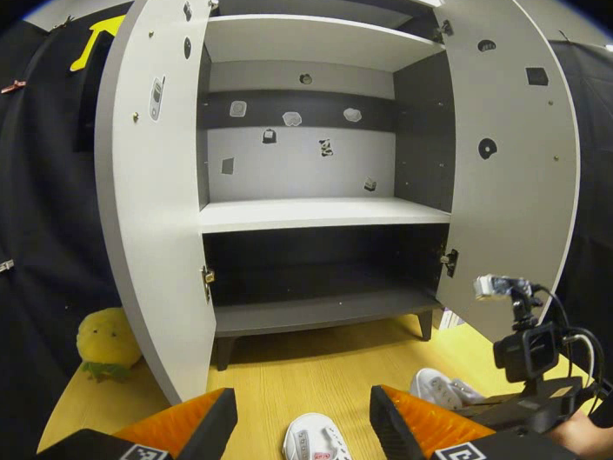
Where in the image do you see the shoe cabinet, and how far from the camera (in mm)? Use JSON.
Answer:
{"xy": [319, 215], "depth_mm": 466}

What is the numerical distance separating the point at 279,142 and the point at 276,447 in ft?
2.33

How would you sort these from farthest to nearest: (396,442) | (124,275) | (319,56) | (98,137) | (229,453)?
(319,56), (229,453), (124,275), (98,137), (396,442)

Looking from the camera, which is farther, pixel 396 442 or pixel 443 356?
pixel 443 356

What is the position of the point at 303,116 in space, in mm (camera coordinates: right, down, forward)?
(-5, -325, 648)

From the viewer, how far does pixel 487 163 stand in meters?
0.39

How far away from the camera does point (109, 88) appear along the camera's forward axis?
0.12 m

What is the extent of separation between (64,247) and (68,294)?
188 millimetres

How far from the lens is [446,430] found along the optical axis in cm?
7.5

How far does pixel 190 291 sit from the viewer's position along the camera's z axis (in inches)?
12.50

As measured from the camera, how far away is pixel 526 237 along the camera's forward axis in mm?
314

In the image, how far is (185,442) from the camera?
0.235 ft

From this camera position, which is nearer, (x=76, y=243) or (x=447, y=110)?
(x=447, y=110)

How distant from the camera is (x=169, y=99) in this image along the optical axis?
0.24m

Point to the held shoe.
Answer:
[441, 389]

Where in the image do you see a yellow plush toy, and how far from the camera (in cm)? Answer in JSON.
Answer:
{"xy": [106, 345], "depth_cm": 38.2}

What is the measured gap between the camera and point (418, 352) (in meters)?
0.51

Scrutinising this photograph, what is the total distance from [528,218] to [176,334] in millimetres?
481

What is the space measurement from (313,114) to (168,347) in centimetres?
65.0

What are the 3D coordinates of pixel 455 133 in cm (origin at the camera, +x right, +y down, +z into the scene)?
(28.8, -22.2, 45.8)
